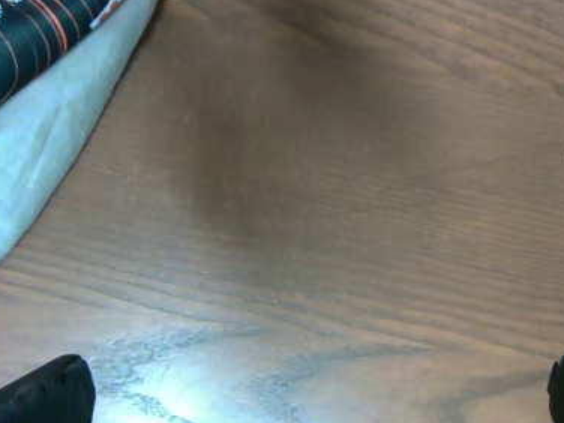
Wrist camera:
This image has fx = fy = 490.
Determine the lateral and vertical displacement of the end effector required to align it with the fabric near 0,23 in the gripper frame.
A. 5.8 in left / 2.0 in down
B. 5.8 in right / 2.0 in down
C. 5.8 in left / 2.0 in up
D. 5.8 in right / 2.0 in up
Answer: C. 5.8 in left / 2.0 in up
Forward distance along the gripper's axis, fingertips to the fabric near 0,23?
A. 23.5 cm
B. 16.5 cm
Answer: B. 16.5 cm
